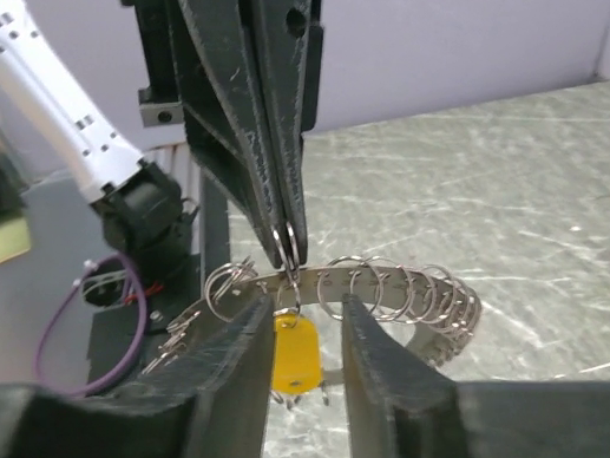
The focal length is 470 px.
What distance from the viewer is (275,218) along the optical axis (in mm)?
159

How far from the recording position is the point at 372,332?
0.11 m

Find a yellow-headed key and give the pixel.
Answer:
(294, 354)

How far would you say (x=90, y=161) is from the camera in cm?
46.6

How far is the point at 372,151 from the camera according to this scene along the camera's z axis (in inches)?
29.12

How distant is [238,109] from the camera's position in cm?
15.5

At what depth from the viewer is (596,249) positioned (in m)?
0.54

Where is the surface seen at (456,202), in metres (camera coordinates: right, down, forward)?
(0.206, -0.036, 0.627)

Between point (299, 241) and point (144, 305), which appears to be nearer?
point (299, 241)

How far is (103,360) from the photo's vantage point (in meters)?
0.51

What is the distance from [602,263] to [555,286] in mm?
69

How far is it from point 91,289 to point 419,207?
0.44 m

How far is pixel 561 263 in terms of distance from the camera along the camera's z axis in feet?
1.73

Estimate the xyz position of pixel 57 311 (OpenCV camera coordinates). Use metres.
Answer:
(-0.300, 0.100, 0.567)

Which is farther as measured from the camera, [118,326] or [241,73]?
[118,326]

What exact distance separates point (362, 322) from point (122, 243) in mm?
445

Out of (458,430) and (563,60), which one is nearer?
(458,430)

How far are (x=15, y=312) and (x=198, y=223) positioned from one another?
0.25 metres
